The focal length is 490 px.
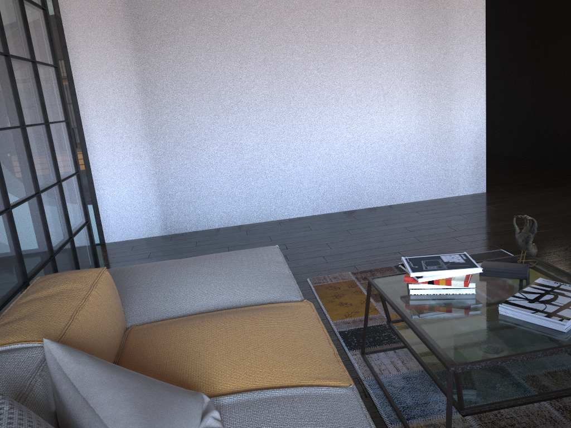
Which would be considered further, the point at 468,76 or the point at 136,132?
the point at 468,76

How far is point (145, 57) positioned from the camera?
4477 millimetres

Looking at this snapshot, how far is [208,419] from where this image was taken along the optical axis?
4.06 ft

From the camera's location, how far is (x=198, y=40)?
451 cm

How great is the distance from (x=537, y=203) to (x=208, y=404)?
167 inches

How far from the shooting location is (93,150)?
4.59m

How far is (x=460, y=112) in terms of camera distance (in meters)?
5.03

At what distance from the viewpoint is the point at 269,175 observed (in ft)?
16.0

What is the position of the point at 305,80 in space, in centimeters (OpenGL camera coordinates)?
(19, 131, -473)

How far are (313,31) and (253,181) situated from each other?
152cm

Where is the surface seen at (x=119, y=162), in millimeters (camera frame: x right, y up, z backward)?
(-1558, 515, -4645)

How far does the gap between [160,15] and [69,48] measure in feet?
2.77

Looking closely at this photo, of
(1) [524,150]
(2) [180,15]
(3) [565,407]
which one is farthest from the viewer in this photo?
(1) [524,150]

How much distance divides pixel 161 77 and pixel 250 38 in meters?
0.90

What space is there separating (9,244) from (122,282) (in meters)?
0.55

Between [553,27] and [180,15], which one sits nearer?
[180,15]

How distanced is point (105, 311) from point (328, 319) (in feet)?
4.36

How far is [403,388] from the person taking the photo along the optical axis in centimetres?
202

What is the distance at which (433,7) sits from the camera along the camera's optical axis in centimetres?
476

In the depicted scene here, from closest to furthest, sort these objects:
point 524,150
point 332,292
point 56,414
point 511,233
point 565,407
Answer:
point 56,414
point 565,407
point 332,292
point 511,233
point 524,150

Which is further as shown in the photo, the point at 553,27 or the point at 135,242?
the point at 553,27

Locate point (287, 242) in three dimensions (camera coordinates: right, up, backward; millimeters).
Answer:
(17, -217, -4201)

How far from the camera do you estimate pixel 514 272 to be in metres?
1.99
